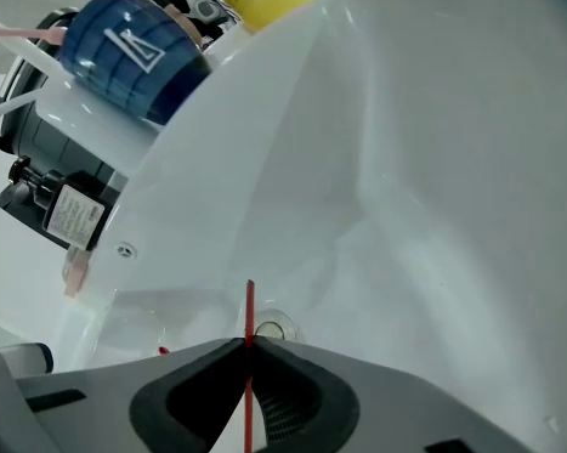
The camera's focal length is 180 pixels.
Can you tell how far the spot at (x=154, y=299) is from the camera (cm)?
about 19.6 cm
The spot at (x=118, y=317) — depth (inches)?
about 7.3 in
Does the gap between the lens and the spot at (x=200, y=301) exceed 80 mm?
yes
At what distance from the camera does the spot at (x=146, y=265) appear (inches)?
about 6.7 in
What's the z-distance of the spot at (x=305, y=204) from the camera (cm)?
about 14.9 cm
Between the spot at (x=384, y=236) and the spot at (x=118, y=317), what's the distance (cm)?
about 35.0 cm
